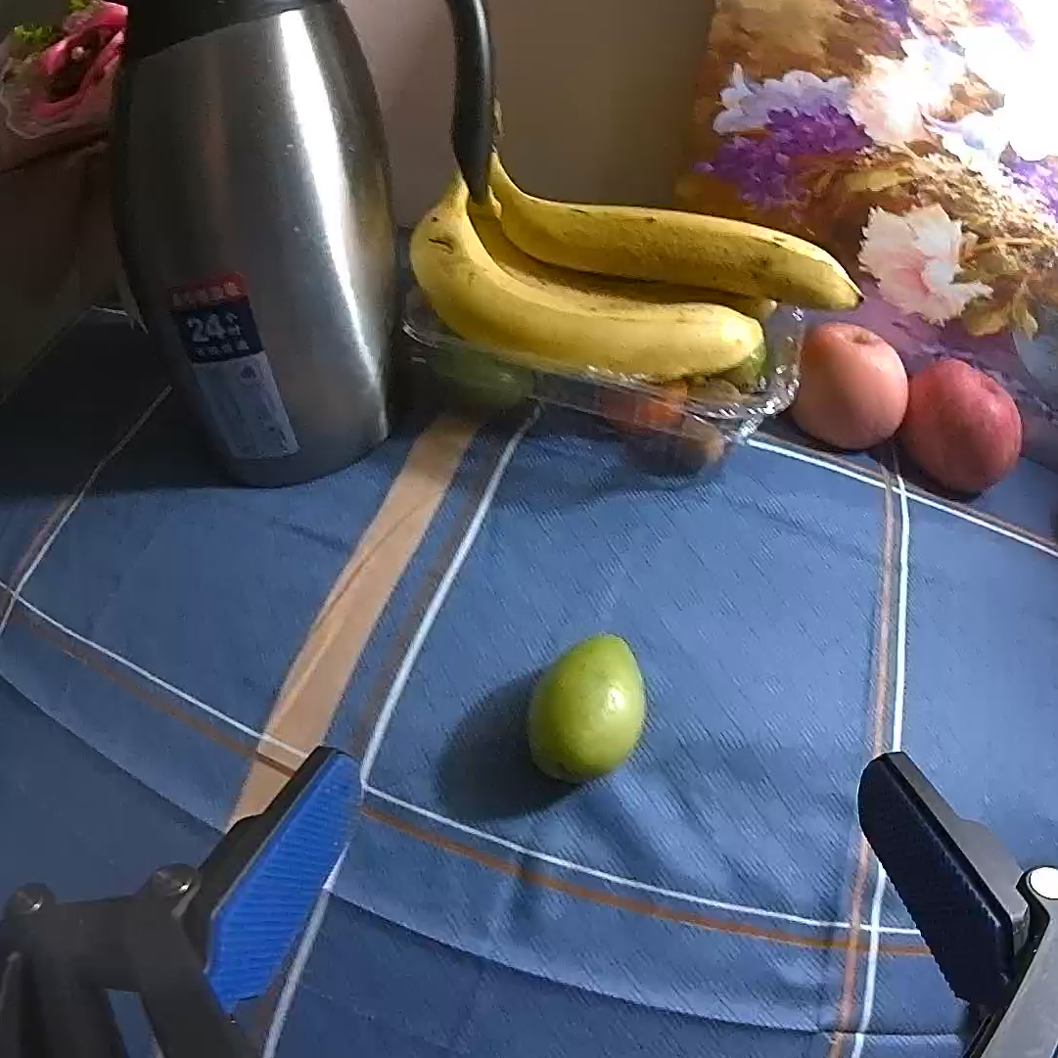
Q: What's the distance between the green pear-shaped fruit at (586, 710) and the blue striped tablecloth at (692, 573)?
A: Looks like 0.095 m.
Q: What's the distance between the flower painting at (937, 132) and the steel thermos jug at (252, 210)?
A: Looks like 0.336 m.
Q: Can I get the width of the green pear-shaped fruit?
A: Roughly 0.039 m.
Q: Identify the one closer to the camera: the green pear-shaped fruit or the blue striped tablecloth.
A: The green pear-shaped fruit is closer to the camera.
